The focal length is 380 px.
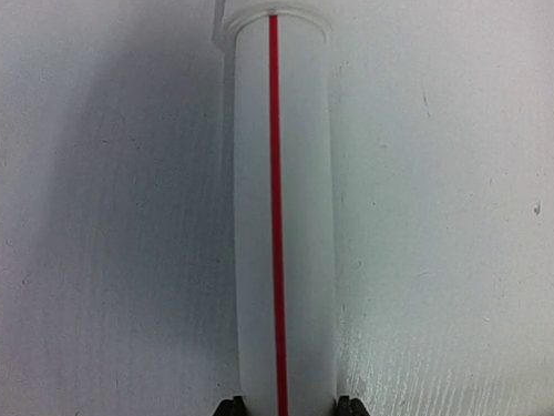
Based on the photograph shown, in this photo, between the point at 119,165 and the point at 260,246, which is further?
the point at 119,165

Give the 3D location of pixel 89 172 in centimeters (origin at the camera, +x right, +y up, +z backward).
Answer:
(-5.9, 1.1, -10.8)

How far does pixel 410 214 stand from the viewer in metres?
0.117

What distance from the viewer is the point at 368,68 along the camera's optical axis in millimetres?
121

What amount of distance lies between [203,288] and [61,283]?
4.6cm

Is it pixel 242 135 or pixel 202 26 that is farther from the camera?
pixel 202 26

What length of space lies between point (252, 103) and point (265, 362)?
0.060 metres

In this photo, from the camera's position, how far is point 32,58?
0.109 m

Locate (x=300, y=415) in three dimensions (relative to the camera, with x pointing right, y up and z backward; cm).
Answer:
(0.5, -4.7, -7.7)

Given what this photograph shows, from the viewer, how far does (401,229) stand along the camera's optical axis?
11.6cm

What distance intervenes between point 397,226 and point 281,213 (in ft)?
0.164

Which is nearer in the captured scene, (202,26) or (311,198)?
(311,198)

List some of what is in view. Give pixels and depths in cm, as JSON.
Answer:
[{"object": "frame pipe", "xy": [284, 184], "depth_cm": 8.4}]

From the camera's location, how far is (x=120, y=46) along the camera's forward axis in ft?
0.371

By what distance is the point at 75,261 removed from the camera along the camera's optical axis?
0.104 meters

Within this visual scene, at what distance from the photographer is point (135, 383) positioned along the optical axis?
102 mm

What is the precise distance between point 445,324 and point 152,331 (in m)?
0.095

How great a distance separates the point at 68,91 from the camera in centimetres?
11.0
